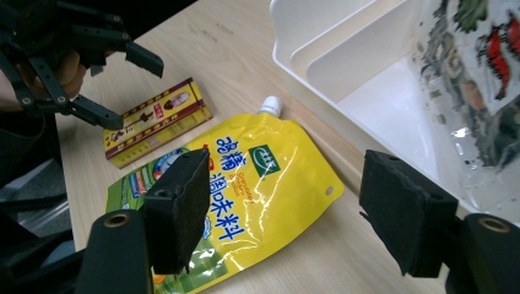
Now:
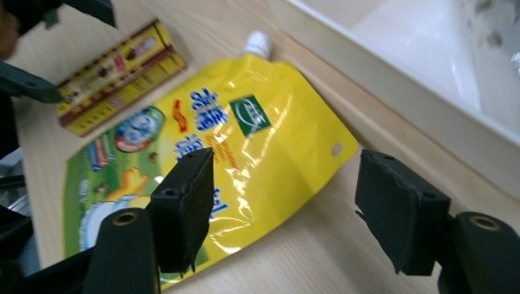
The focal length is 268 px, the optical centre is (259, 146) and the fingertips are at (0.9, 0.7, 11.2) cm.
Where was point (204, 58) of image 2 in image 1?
[227, 111]
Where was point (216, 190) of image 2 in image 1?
[235, 217]
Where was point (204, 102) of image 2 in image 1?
[227, 147]
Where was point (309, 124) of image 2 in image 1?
[309, 170]
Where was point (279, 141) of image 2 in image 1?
[286, 182]
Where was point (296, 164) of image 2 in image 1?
[298, 200]
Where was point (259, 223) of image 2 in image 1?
[268, 245]
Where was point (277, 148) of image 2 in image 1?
[285, 187]
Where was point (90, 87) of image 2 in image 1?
[132, 129]
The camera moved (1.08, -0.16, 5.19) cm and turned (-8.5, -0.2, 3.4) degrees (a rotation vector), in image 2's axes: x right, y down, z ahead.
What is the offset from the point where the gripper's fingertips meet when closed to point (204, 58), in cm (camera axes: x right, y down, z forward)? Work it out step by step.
In image 1: (227, 111)
Lens distortion: small
With the camera's turn undone = (227, 111) rotated by (8.5, 0.2, -3.4) degrees = (224, 72)
Shift in x = 224 - 204 = 20 px
Pixels from centre = 224 - 259 = -35 px
Depth = (focal length * move right - pixels from centre * move ahead) / shift = (268 * 1.08 - (-35) * 5.19) / 20 = (289.44 - (-181.65)) / 20 = 471.09 / 20 = 23.6 cm
Right of the camera ~ -4.9 cm
Down from the camera ~ -7.9 cm
Offset = (right, down, depth) - fingertips = (-4.9, -7.9, 23.6) - (0.9, 0.7, 11.2) = (-5.8, -8.6, 12.4) cm
Would closing now pinch that exact spot? no
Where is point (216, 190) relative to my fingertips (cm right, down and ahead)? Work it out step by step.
In image 1: (235, 217)
Lens distortion: small
With the camera's turn undone = (235, 217) rotated by (8.5, 0.2, -3.4) degrees = (240, 177)
Shift in x = 240 - 216 = 24 px
Pixels from centre = 240 - 259 = -19 px
Depth = (focal length * move right - pixels from centre * move ahead) / shift = (268 * 1.08 - (-19) * 5.19) / 24 = (289.44 - (-98.61)) / 24 = 388.05 / 24 = 16.2 cm
Right of the camera = (x - centre x) * depth / focal length = (216 - 259) * 16.2 / 268 = -2.6 cm
Down from the camera = (y - centre y) * depth / focal length = (190 - 146) * 16.2 / 268 = 2.7 cm
Offset = (right, down, depth) - fingertips = (-2.6, 2.7, 16.2) - (0.9, 0.7, 11.2) = (-3.5, 2.0, 5.0) cm
Would closing now pinch that exact spot? no
